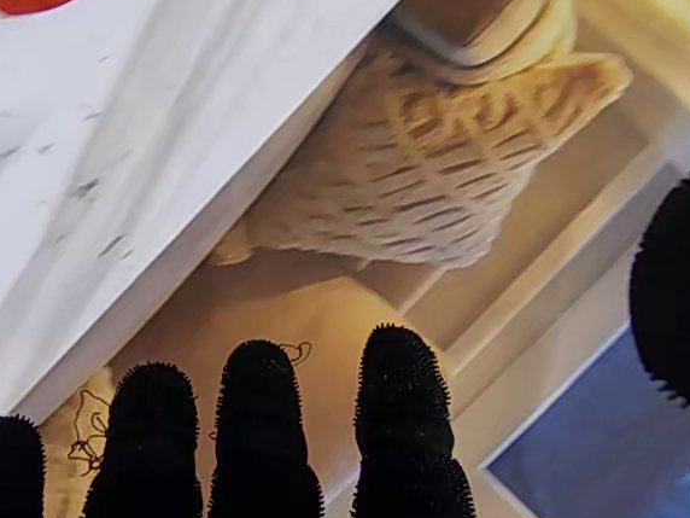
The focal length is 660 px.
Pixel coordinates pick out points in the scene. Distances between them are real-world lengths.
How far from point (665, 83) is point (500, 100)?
112 mm

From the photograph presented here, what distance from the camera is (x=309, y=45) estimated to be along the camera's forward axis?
368 mm

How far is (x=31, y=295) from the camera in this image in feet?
0.98

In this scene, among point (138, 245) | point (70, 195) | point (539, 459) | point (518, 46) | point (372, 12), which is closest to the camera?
point (70, 195)

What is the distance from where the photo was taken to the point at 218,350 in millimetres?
515

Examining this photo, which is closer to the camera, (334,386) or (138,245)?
(138,245)

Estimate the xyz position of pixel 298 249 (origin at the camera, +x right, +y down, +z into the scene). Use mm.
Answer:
(-38, -7, 522)

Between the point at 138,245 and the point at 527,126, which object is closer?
the point at 138,245

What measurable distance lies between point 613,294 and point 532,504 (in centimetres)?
16.0

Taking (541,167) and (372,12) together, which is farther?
(541,167)

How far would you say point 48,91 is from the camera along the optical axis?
205mm

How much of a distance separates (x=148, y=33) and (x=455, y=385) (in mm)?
355

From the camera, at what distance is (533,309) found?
50.3 centimetres

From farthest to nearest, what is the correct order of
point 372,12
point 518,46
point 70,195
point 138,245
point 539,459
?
point 518,46
point 539,459
point 372,12
point 138,245
point 70,195

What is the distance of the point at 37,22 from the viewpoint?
7.13 inches

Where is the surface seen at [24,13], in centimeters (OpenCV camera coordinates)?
(-8.6, -6.6, 17.1)

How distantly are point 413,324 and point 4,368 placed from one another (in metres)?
0.29

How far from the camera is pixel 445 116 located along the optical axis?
0.53 m

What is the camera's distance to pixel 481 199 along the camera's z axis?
51.5cm

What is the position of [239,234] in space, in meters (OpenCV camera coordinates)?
(-0.086, -0.019, 0.524)

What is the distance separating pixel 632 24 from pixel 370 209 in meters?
0.23

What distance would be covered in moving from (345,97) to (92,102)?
324mm

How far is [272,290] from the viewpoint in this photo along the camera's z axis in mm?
520
